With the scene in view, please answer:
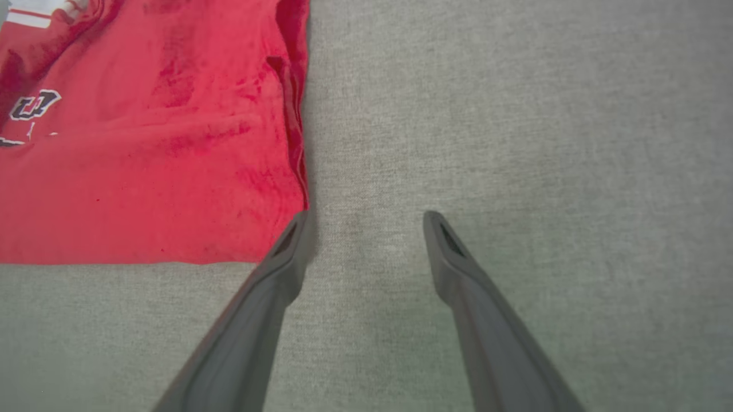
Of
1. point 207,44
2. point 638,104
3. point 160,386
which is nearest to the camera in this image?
point 638,104

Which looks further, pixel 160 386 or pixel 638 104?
pixel 160 386

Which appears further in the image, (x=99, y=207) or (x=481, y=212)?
(x=99, y=207)

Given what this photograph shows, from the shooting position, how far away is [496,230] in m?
0.129

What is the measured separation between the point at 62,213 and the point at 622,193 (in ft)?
1.075

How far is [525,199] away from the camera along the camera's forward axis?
0.129 metres

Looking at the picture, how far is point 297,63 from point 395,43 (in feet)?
0.188

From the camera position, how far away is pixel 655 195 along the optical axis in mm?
118

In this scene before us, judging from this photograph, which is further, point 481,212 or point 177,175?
point 177,175

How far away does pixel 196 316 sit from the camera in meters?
0.155

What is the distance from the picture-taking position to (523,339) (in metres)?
0.062

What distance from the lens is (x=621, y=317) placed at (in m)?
0.114

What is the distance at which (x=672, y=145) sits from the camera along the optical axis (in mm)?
121

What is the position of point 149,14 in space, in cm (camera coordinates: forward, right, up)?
(20.8, -16.9, 14.8)

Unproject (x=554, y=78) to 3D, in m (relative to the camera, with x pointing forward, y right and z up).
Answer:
(0.136, 0.095, 0.063)

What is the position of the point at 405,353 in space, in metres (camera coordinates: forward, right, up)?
(0.131, 0.019, -0.071)

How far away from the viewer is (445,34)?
0.152 m

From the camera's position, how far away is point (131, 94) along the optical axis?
0.191m

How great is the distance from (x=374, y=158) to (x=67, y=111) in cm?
24.9

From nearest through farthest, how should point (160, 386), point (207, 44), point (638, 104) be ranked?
point (638, 104), point (160, 386), point (207, 44)

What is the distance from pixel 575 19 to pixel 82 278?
0.333 meters

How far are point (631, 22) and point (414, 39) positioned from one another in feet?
0.368

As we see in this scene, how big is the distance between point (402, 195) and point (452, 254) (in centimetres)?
5.9
